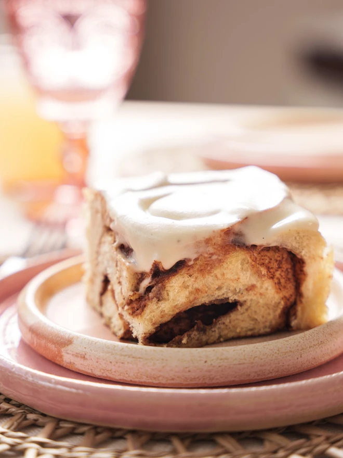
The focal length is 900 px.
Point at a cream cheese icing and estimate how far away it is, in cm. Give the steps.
Location: (199, 211)
Endpoints: (113, 219), (308, 211)
Size in pixels = √((308 − 113)² + (219 − 211)²) = 195 px
Real size ≈ 8.3 cm
Depth = focal length × real size ÷ size in pixels = 900 × 8.3 ÷ 195 = 38.3 cm
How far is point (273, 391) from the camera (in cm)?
31.8
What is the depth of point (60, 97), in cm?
58.5
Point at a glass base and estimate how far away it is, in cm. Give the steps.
Location: (48, 201)
Endpoints: (8, 194), (81, 207)
Size in pixels = √((81 − 8)² + (207 − 194)²) = 74 px
Real size ≈ 5.0 cm
Depth = focal length × real size ÷ size in pixels = 900 × 5.0 ÷ 74 = 60.8 cm
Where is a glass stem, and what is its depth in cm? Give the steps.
Location: (75, 153)
Endpoints: (74, 122), (75, 186)
Size in pixels = √((75 − 74)² + (186 − 122)²) = 64 px
Real size ≈ 4.3 cm
Depth = focal length × real size ÷ size in pixels = 900 × 4.3 ÷ 64 = 60.5 cm
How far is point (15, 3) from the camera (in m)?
0.570
